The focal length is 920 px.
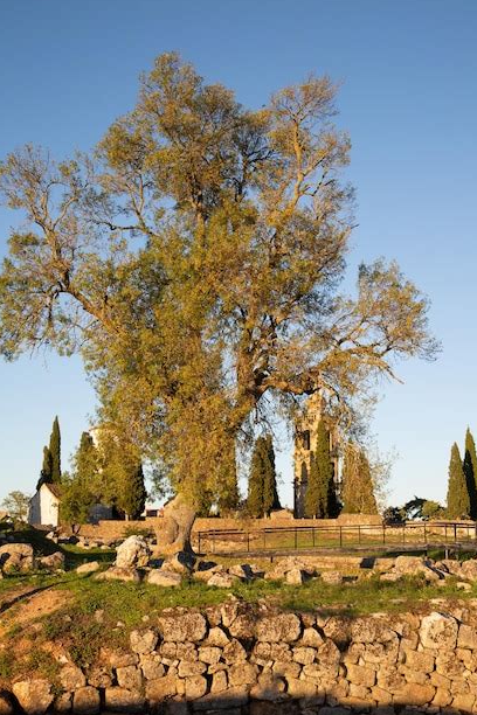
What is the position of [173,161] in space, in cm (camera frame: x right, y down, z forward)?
(-196, -593, 2783)

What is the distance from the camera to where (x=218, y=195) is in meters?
28.7

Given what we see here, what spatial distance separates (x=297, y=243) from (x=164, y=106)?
20.7 ft

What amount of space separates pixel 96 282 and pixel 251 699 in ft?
47.5

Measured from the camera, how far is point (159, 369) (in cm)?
2481

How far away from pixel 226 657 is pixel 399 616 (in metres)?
3.13

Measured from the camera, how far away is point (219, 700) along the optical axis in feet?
46.5

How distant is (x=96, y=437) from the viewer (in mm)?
27534

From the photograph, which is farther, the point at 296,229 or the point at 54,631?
the point at 296,229

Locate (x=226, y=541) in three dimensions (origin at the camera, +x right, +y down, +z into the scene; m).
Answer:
(-0.50, 7.51, 37.50)

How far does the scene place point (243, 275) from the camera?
25266mm

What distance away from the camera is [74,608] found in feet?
50.6

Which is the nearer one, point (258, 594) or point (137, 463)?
point (258, 594)

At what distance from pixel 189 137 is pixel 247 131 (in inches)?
75.7

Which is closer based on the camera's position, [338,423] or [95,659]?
[95,659]

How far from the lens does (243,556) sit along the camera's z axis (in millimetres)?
28469

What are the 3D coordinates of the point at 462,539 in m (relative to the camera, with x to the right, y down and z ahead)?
(8.88, 7.21, 36.49)

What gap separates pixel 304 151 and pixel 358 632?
57.3 feet

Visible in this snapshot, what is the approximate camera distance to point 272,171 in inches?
1132

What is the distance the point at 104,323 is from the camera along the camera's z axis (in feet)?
85.9

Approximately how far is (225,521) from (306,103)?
1023 inches
